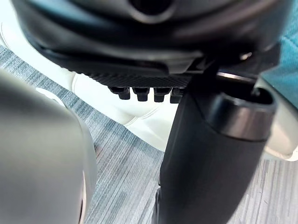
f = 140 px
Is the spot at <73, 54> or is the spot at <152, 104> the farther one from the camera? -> the spot at <152, 104>
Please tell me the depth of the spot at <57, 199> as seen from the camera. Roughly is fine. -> approximately 5 in
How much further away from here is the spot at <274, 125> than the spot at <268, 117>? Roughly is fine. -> approximately 7 in
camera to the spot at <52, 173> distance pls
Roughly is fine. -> approximately 4 in
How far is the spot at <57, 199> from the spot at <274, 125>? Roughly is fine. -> approximately 12 in
